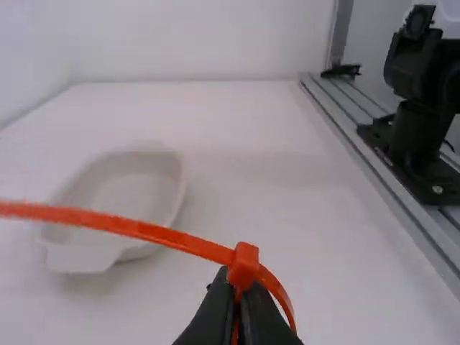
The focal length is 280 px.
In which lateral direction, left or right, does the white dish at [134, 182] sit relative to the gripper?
The white dish at [134, 182]? left.

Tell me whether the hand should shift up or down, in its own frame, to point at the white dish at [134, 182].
Move down.

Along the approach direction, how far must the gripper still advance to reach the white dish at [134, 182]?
Roughly 27.9 centimeters ahead of the tips.

